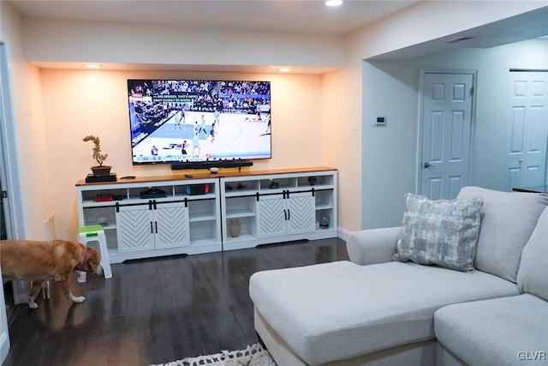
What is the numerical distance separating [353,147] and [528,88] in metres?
2.62

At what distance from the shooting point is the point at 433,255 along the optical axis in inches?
99.3

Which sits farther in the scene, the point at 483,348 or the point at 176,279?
the point at 176,279

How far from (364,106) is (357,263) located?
2328mm

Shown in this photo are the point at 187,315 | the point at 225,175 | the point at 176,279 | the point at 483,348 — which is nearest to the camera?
the point at 483,348

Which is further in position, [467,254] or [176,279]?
[176,279]

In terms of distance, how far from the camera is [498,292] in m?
2.20

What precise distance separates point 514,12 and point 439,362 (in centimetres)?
237

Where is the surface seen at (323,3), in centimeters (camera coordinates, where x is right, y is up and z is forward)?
(44, 160, 355)

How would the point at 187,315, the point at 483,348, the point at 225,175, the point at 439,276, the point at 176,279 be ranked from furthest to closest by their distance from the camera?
the point at 225,175 > the point at 176,279 > the point at 187,315 > the point at 439,276 > the point at 483,348

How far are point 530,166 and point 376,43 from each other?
300cm

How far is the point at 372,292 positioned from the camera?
6.98 feet

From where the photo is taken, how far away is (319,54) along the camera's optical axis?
4688 millimetres

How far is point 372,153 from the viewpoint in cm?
459

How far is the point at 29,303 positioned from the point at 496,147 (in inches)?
211

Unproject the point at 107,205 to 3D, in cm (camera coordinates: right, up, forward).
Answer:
(-176, -23, 421)

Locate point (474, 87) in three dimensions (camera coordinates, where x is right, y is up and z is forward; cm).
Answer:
(248, 119, 493)

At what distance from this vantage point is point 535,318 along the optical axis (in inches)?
71.9

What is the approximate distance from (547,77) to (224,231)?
4.74 metres

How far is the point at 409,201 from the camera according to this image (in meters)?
2.77

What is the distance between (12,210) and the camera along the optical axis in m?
3.16

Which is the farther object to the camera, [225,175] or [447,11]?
[225,175]

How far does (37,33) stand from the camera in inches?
150
